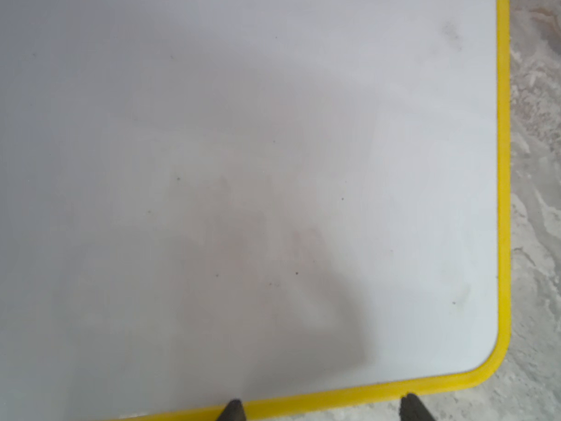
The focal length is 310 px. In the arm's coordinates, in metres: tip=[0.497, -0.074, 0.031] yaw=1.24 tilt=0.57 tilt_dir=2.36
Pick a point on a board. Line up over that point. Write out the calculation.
Board: at (200, 145)
Spot straight below the gripper: (314, 391)
Gap right in the picture: about -0.037 m
Gap up in the picture: about 0.076 m
Picture right, in the arm's axes = (cos(yaw), sin(yaw)) = (cos(1.24), sin(1.24)) = (0.325, 0.946)
Picture up, in the arm's axes = (-sin(yaw), cos(yaw)) = (-0.946, 0.325)
Move = gap right * picture right + gap up * picture up = -0.037 * (0.325, 0.946) + 0.076 * (-0.946, 0.325) = (-0.084, -0.010) m
Goal = tip + move = (0.497, -0.074) + (-0.084, -0.010) = (0.413, -0.084) m
Distance to move = sqrt((-0.084)^2 + (-0.010)^2) = 0.085 m
Lined up before the move (within 0.02 m)? 0.085 >= 0.02, so no
